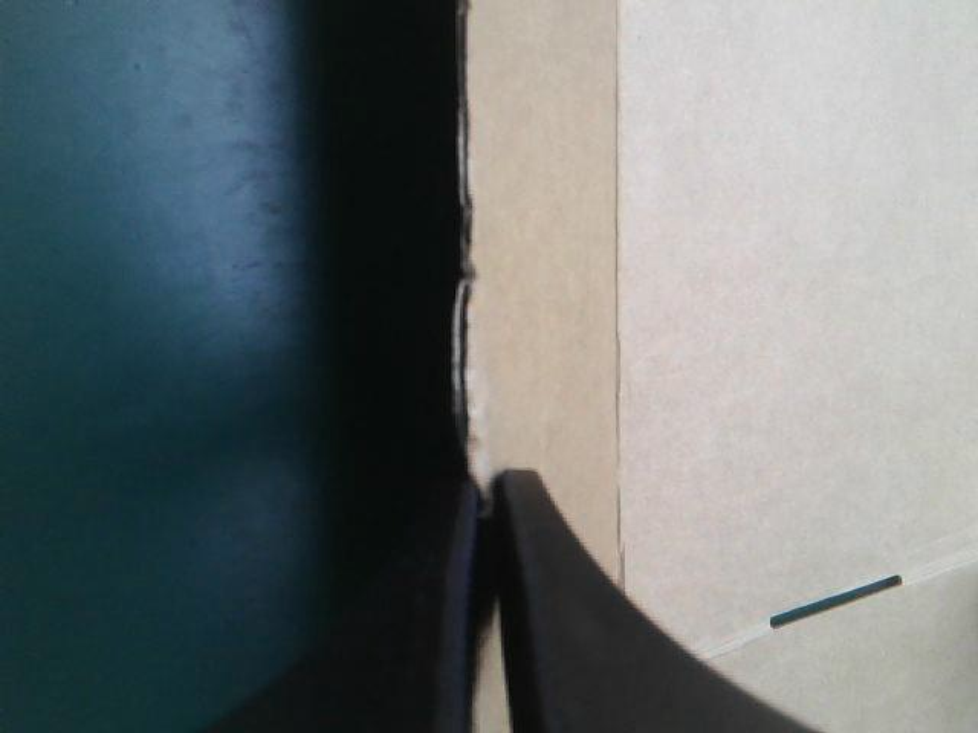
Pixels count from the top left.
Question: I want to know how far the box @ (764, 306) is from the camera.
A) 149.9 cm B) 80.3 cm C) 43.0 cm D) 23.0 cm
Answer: D) 23.0 cm

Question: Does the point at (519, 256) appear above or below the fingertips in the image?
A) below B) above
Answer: B) above

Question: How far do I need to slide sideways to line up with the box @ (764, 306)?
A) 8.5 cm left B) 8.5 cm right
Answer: B) 8.5 cm right

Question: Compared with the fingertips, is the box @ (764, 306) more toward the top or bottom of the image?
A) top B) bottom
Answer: A) top

